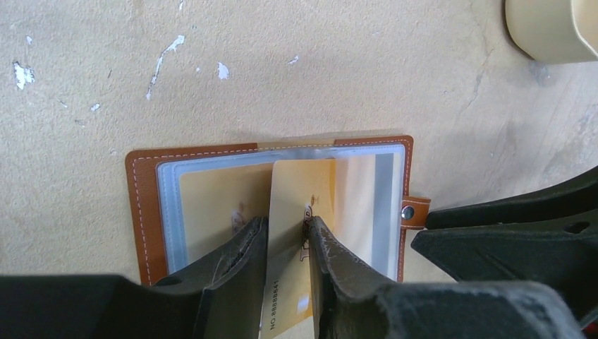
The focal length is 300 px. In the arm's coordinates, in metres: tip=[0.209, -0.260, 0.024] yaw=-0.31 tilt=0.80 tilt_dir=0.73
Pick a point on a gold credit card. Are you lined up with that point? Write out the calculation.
Gold credit card: at (300, 191)
Where the gripper would land if lowered vertically: (287, 223)
Error right in the picture ≈ 0.007 m
Error up in the picture ≈ 0.016 m
Picture right, in the arm's axes = (cos(yaw), sin(yaw)) = (cos(-0.31), sin(-0.31)) = (0.952, -0.305)
Picture up, in the arm's axes = (-sin(yaw), cos(yaw)) = (0.305, 0.952)
Move = error right · picture right + error up · picture up = 0.007 · (0.952, -0.305) + 0.016 · (0.305, 0.952) = (0.012, 0.013) m
Target = tip + move = (0.209, -0.260) + (0.012, 0.013) = (0.221, -0.247) m
Distance to move = √(0.012² + 0.013²) = 0.018 m
Lined up (within 0.02 m)? 0.018 < 0.02, so yes
